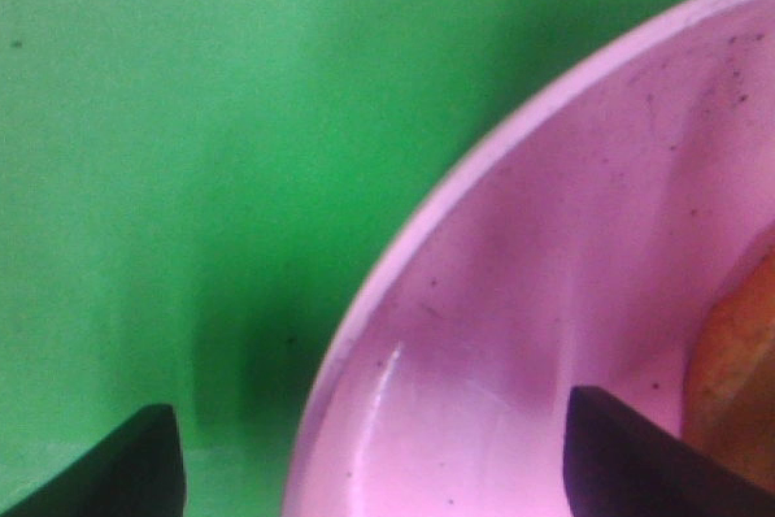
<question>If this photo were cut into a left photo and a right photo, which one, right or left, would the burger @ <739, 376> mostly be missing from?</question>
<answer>left</answer>
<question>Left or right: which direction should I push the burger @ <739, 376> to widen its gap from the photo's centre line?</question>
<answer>right</answer>
